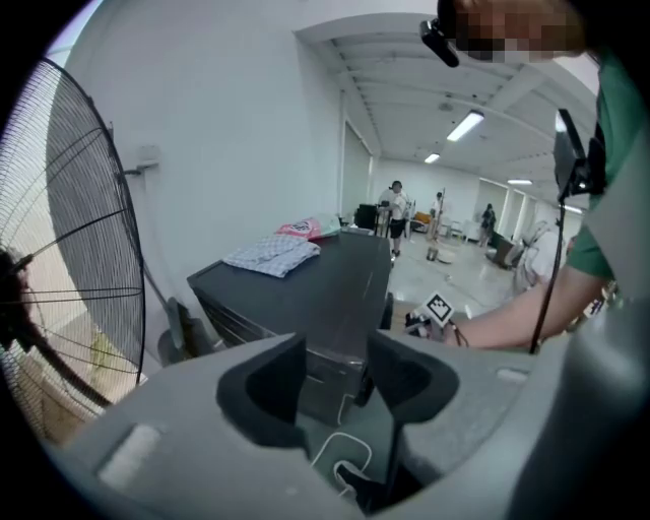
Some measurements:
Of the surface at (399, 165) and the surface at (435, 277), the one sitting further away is the surface at (399, 165).
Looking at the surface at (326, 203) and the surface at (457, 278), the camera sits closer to the surface at (326, 203).
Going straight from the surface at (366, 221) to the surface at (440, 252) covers 1.84 m.
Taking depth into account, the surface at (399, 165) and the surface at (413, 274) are 3.84 m apart.
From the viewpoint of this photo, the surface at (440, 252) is 3.04 m away.
